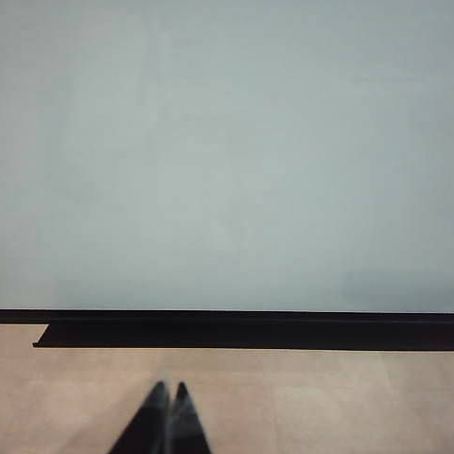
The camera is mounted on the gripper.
> How much more forward travel do the fingers need to be level with the black tray at pixel 269,333 (cm)?
about 31.8 centimeters
> how far do I still have to push forward to be even with the board at pixel 203,150
Use cm.
about 36.6 centimeters
